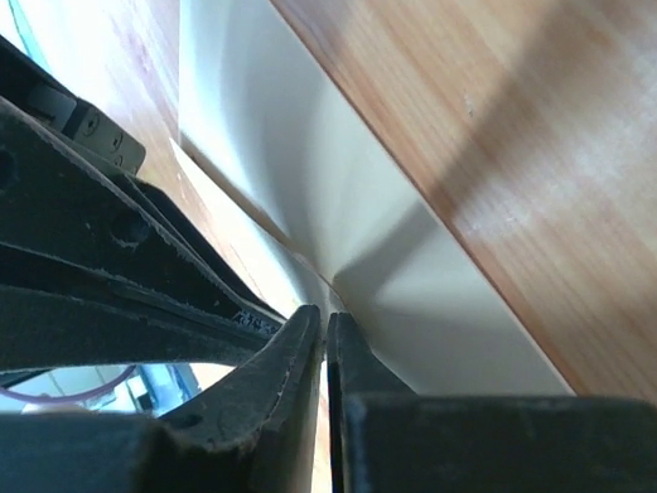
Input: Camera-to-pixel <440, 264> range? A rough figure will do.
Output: It's 11 centimeters away.
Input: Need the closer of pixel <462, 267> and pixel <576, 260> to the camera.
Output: Pixel <576, 260>, by the look of it.
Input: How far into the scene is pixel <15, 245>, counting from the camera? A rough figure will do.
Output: 10 centimeters from the camera.
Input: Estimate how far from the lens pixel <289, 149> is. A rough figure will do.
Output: Around 15 centimeters.
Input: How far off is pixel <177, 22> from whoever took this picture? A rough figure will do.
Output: Estimated at 19 centimeters.
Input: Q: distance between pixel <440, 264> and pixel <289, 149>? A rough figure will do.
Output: Somewhere around 6 centimeters.
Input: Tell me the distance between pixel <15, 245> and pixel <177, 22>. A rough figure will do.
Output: I'd say 12 centimeters.
